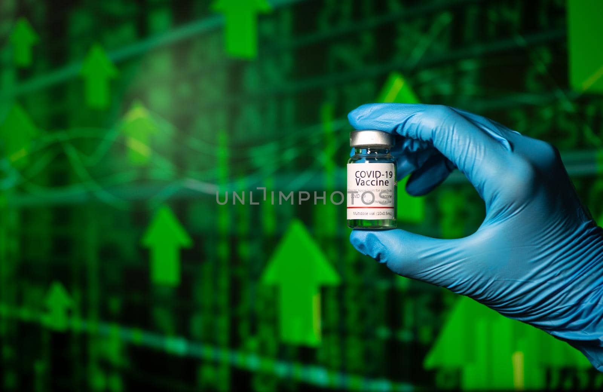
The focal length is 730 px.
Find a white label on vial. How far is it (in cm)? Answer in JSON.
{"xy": [371, 190], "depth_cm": 32.5}
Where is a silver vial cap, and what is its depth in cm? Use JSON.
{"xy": [371, 138], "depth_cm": 33.1}
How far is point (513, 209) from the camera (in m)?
0.32
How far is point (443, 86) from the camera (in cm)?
46.1
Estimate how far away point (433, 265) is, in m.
0.33
